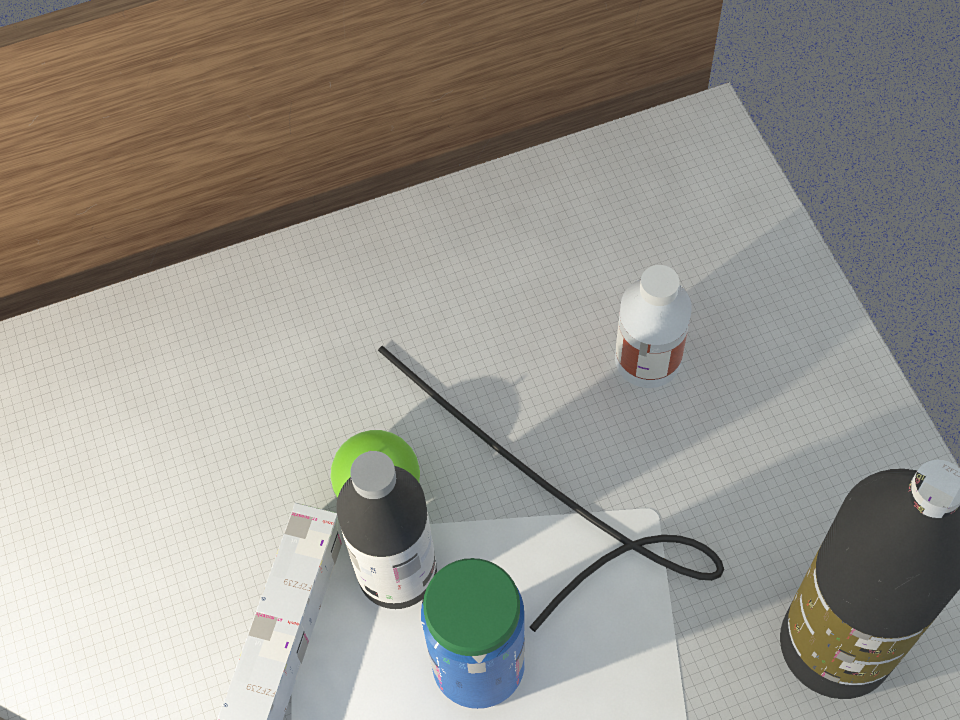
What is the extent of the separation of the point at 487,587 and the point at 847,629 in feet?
0.796

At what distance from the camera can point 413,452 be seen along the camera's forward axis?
1.121 metres

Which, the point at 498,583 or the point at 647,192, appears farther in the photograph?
the point at 647,192

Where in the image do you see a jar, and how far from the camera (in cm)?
[474, 632], 94.1 cm

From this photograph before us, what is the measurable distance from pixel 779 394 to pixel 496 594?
35.9 centimetres

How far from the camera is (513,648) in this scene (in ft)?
3.173

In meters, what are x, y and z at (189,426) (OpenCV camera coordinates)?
(-0.247, 0.056, 1.187)

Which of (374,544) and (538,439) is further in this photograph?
(538,439)

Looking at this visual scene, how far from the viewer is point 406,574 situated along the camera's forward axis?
1042mm

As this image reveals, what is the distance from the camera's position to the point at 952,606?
1.091m

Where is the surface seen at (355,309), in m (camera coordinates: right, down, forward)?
(-0.110, -0.045, 1.236)

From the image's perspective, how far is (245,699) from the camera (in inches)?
40.42

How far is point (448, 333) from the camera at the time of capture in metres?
1.222

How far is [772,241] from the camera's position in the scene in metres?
1.256

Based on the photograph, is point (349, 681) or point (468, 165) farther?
point (468, 165)

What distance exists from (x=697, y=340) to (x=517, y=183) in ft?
0.749

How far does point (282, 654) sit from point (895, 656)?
1.448 feet

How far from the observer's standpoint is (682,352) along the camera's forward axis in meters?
1.166
